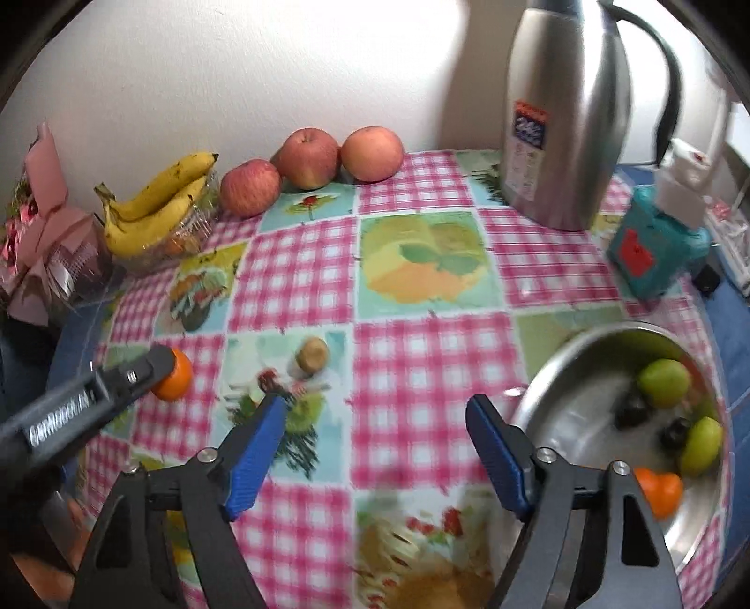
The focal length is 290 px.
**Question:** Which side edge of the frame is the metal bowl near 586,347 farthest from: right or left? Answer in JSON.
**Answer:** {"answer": "left"}

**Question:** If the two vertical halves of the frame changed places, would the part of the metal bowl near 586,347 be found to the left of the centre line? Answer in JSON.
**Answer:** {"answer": "yes"}

